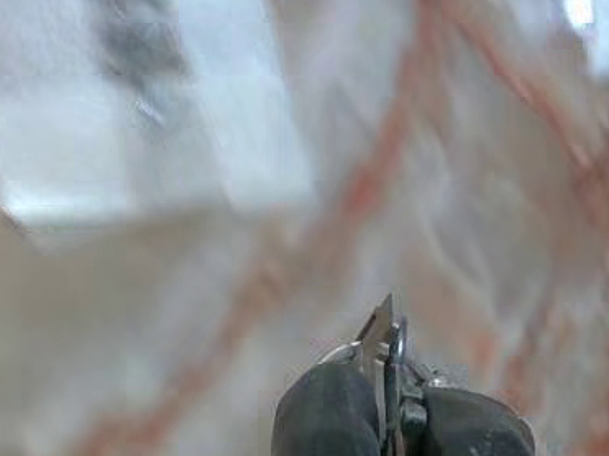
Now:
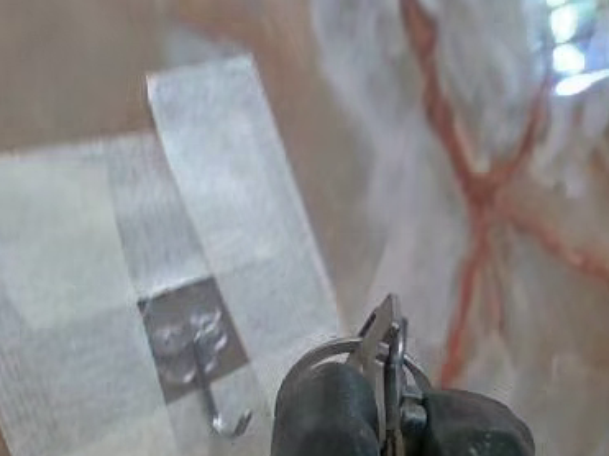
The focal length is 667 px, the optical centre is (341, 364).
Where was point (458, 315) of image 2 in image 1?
[397, 102]
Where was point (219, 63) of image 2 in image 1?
out of view
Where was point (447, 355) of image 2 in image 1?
[382, 132]
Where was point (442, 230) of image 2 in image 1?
[386, 13]
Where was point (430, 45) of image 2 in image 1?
out of view
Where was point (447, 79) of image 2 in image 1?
out of view
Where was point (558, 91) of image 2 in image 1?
out of view
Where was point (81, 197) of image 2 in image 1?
out of view
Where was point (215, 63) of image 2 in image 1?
out of view
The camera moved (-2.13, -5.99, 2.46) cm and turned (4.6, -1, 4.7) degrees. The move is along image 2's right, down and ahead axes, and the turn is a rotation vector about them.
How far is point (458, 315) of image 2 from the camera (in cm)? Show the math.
In image 1: (397, 102)
Lens distortion: small
Corrected for the turn = (397, 102) rotated by (-4.6, 1, -4.7) degrees = (388, 158)
Parallax in y = 158 - 315 = -157 px
Pixels from centre = 158 - 364 = -206 px
Depth = (focal length * move down - pixels from centre * move ahead) / parallax = (667 * (-5.99) - (-206) * 2.46) / (-157) = (-3995.33 - (-506.76)) / (-157) = -3488.57 / (-157) = 22.2 cm
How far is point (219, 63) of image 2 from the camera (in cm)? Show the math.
In image 1: out of view, so can't triangulate
Depth by eye: about 14.4 cm
